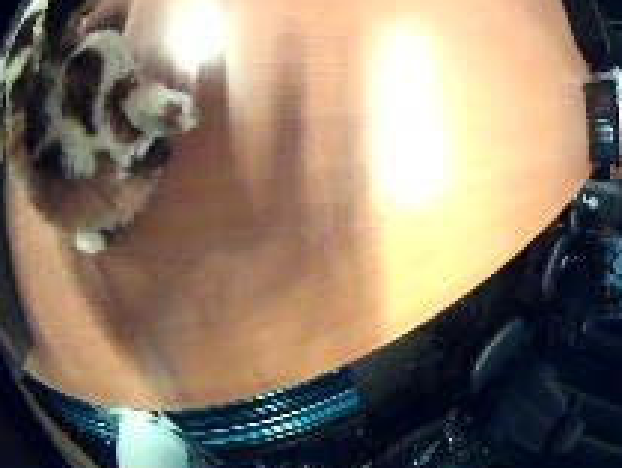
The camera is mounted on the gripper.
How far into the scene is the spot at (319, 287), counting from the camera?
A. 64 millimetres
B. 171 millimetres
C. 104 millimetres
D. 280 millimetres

B

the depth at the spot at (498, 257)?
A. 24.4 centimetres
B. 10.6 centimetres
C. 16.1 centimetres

A

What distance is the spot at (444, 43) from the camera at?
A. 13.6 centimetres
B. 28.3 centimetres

A

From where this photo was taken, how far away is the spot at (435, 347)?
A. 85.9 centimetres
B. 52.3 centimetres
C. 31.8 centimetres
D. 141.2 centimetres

D

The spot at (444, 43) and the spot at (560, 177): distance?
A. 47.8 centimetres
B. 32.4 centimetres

A

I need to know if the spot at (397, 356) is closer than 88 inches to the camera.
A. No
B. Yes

B

